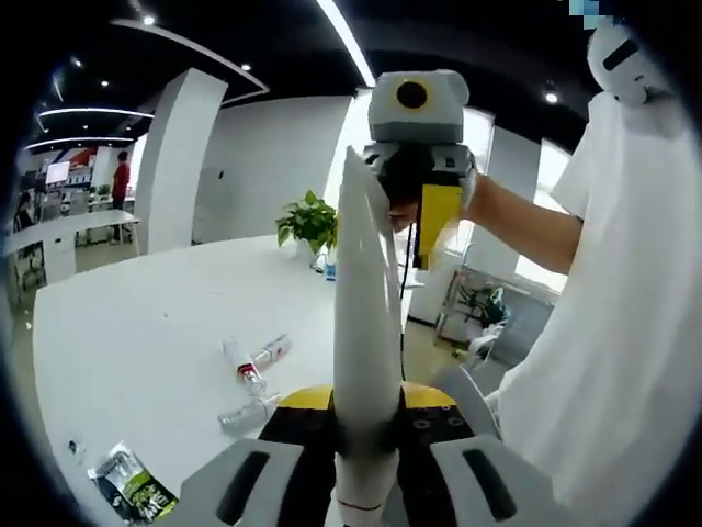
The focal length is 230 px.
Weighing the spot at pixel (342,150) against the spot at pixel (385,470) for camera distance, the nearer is the spot at pixel (385,470).
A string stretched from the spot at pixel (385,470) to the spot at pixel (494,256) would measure 2.61m.
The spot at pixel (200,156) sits 2.01m from the camera.
